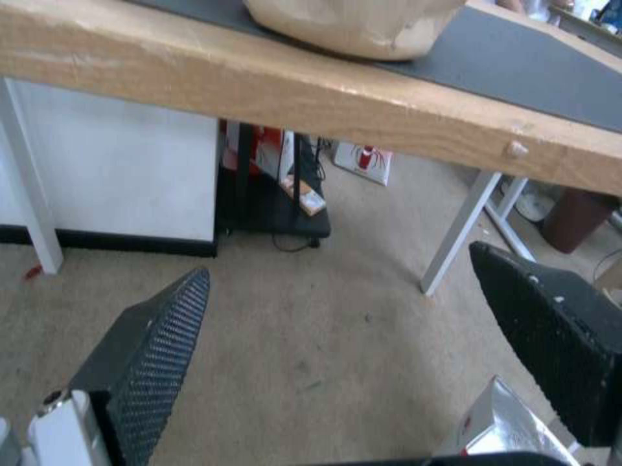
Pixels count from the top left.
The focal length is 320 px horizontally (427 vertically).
The camera is separated from the point at (583, 237) by 161.9 centimeters.
The camera is separated from the point at (122, 360) by 7.5 centimeters.
The camera is separated from the point at (488, 359) by 108.6 centimeters.
The camera is separated from the point at (416, 51) by 18.0 centimeters.
The camera is separated from the point at (41, 355) by 73.1 centimeters.
